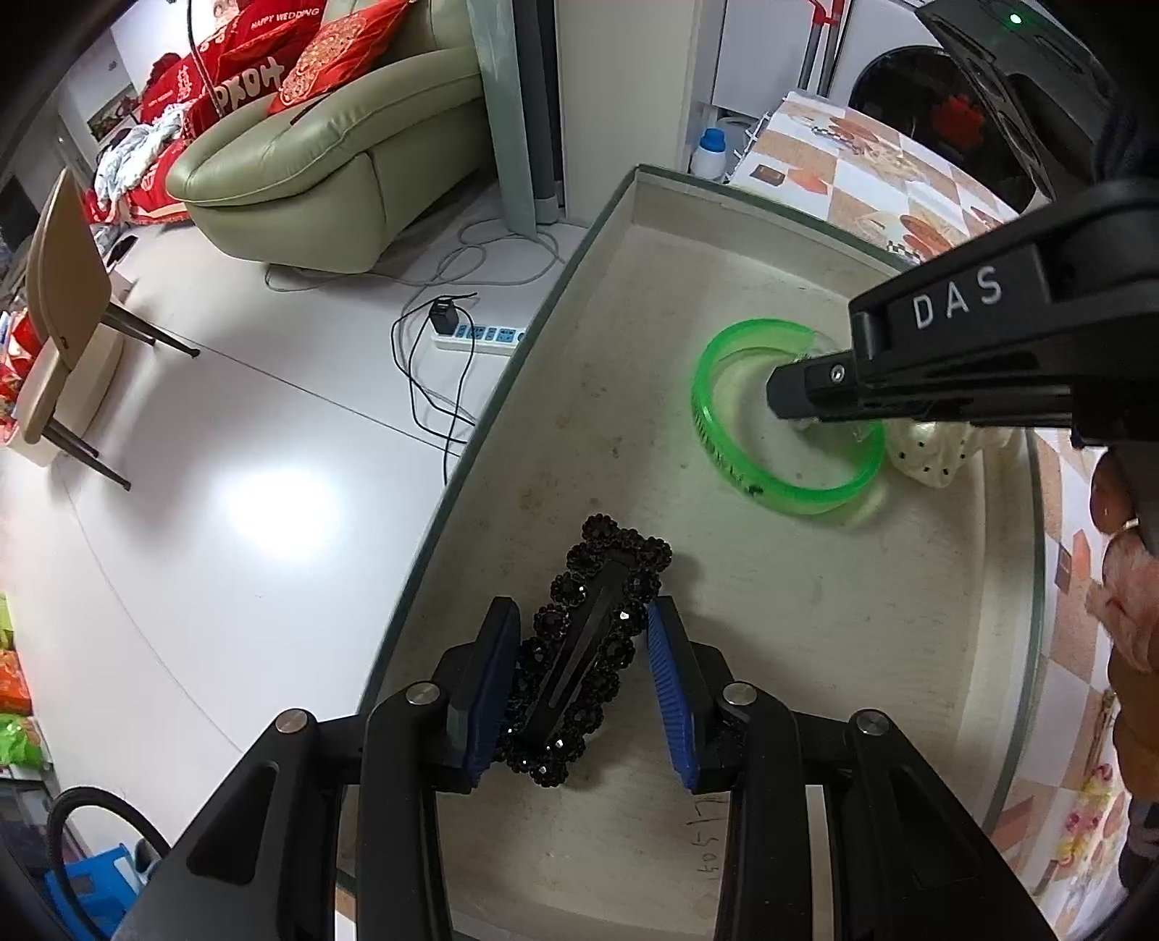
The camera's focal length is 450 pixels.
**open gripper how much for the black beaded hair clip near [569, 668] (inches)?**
1.0 in

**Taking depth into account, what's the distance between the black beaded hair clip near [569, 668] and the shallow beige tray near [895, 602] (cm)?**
11.7 cm

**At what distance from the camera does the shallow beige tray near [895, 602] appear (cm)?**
12.9 cm

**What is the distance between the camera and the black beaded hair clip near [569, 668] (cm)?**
11.3 cm

